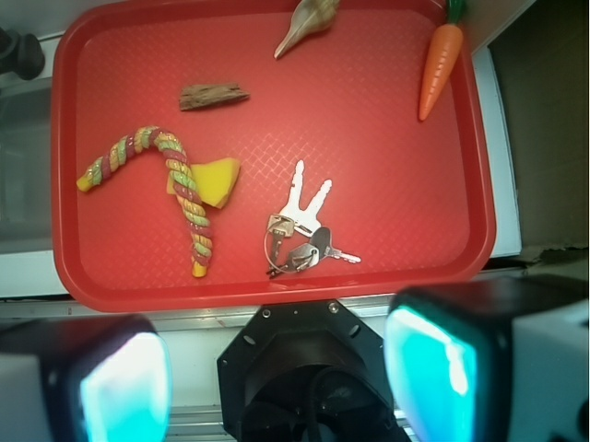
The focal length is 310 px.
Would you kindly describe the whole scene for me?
A red tray seen from above holds several small objects, spread out with plenty of empty space between them. They include a twisted multicoloured cane shape lying over a yellow piece, a bunch of keys, a brown wood-like piece, a pale shell-like object and an orange carrot. Dark gripper parts with glowing blue-green surfaces show along the bottom edge.
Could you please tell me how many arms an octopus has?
Eight arms
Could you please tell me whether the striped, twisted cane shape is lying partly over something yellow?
Yes, it is.
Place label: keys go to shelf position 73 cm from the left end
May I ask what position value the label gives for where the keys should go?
The label gives a position of 73 cm.
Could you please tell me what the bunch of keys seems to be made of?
Mostly metal
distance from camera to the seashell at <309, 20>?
0.293 m, roughly.
